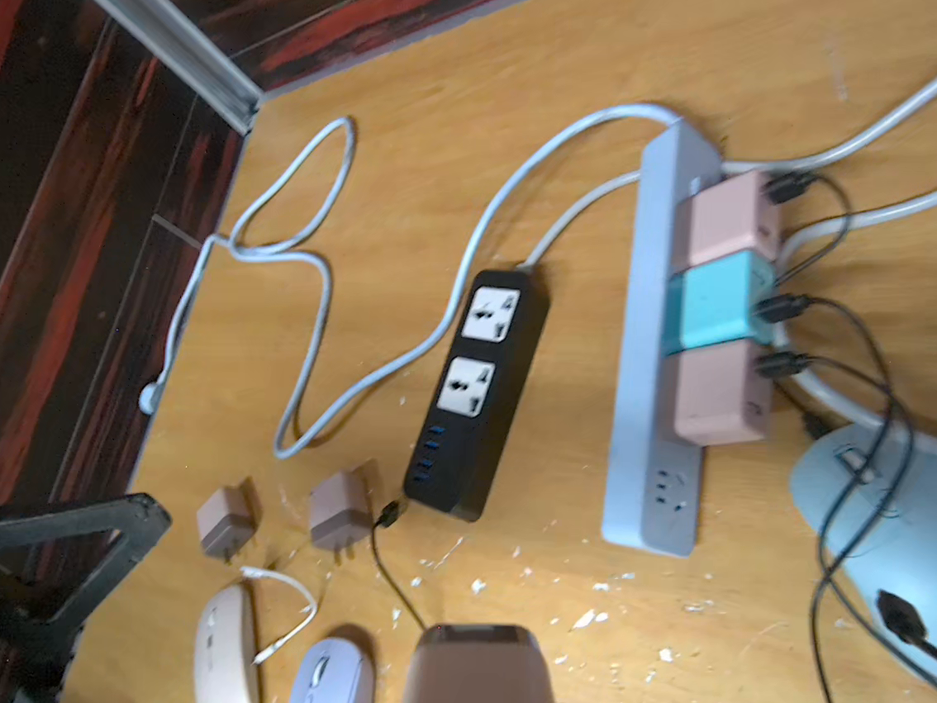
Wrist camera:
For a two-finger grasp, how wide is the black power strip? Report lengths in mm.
55 millimeters
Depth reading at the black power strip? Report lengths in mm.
359 millimeters
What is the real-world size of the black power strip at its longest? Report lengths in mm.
157 millimeters
